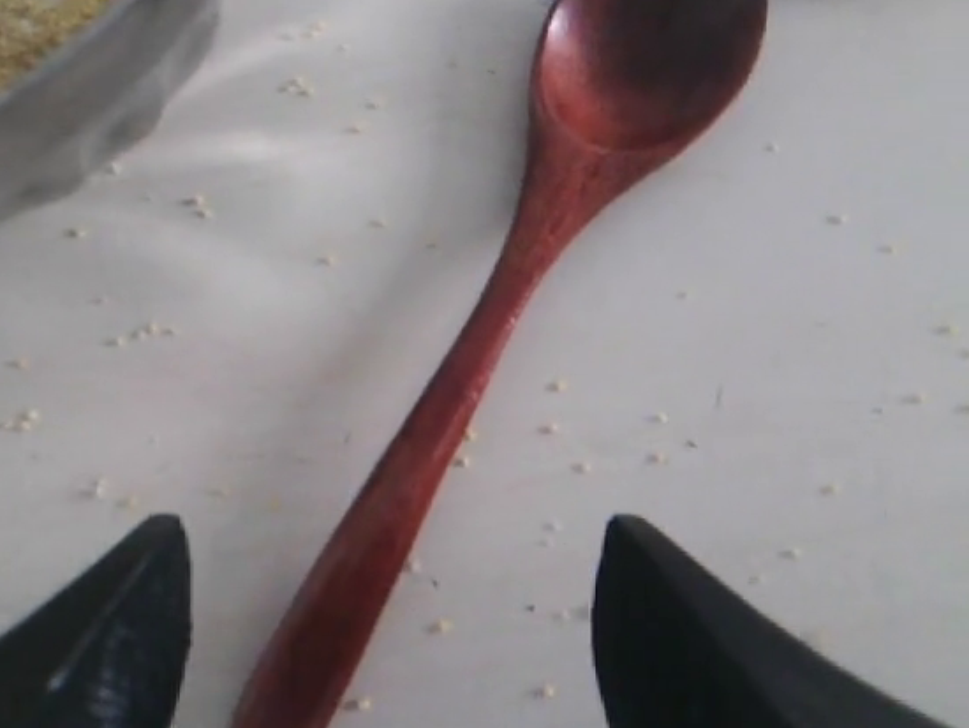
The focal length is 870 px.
[request] I want to know how far the glossy dark wooden spoon at pixel (649,43) is from the camera.
[reply] about 175 mm
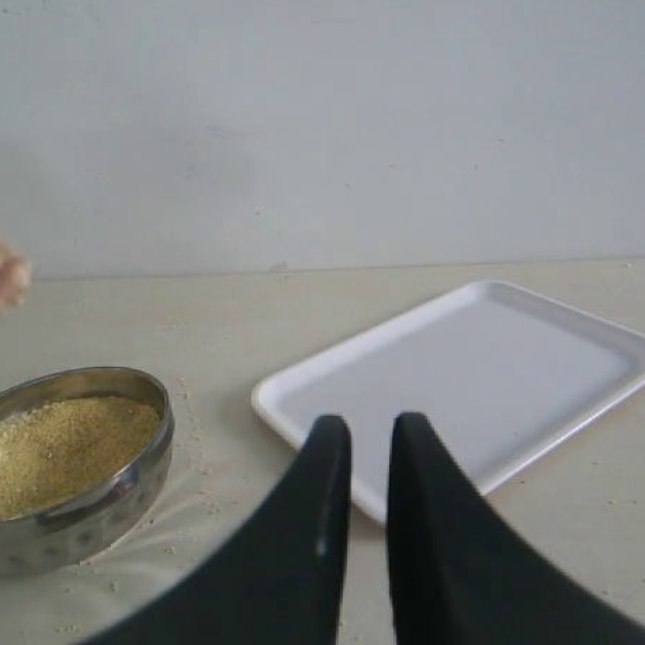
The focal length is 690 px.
[request] I want to know how far the white tray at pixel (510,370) is from the camera.
[reply] about 515 mm
